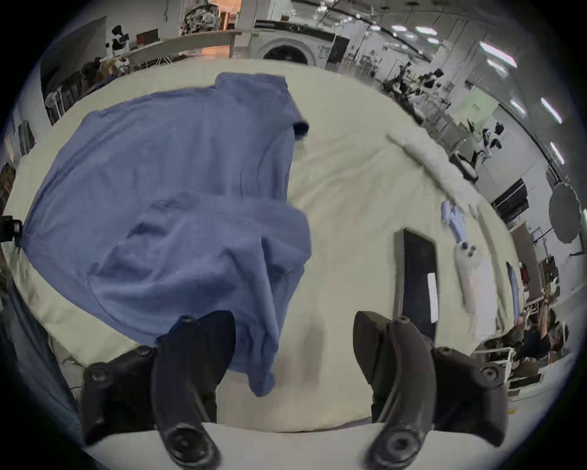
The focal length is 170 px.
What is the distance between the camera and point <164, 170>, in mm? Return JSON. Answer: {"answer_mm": 167}
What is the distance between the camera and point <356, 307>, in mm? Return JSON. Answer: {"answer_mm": 157}
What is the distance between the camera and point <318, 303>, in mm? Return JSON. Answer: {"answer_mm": 152}
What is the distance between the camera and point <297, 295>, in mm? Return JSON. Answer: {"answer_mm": 152}
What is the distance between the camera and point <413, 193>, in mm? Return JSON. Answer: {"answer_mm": 261}
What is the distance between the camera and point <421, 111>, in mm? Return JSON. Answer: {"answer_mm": 2569}
